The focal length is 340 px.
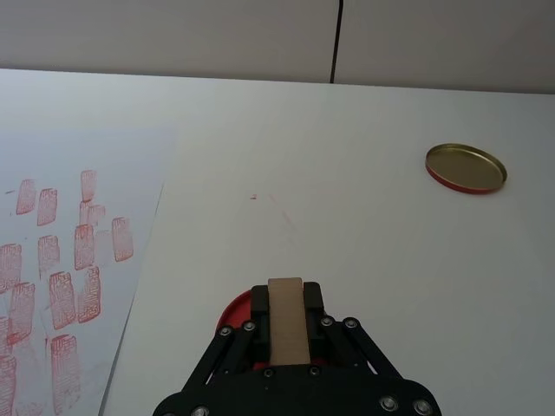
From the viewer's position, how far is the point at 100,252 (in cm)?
24.7

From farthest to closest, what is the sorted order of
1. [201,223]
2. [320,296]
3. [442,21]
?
[442,21], [201,223], [320,296]

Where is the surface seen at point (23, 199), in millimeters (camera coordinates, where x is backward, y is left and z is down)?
(-274, 207, -7)

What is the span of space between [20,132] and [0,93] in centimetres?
9.5

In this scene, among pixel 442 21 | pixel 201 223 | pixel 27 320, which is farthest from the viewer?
pixel 442 21

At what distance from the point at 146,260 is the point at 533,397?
0.836 feet

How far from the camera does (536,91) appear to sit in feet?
1.46

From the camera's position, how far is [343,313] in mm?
220

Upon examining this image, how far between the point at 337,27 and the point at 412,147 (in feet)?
0.60

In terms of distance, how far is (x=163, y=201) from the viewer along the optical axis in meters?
0.28

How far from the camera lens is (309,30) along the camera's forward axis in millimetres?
412

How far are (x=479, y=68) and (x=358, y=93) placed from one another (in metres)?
0.16

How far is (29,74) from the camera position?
0.42 metres

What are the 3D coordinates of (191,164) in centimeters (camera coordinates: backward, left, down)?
(-31.2, 8.1, -4.0)

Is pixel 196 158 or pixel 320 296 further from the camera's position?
pixel 196 158

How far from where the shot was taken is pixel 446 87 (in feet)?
1.46

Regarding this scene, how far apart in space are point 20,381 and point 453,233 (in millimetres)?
304

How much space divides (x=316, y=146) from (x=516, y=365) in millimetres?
232

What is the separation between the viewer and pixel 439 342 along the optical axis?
0.21m

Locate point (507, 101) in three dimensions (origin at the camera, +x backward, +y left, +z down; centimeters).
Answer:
(-41.8, -28.3, -13.2)

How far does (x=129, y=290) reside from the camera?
23.1 cm

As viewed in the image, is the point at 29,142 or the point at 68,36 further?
the point at 68,36

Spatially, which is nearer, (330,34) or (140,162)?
(140,162)
